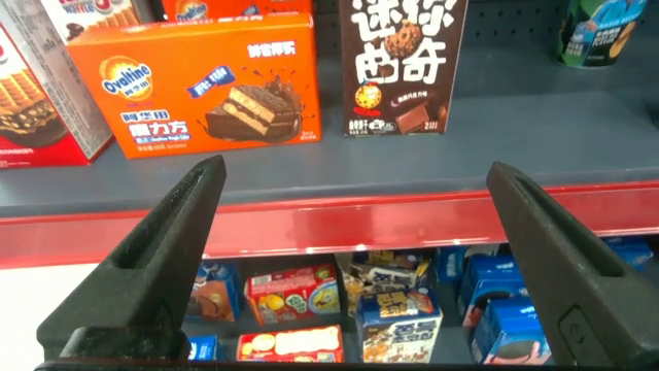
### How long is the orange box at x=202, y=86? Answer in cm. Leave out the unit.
16.7

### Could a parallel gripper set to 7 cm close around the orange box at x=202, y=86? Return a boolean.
False

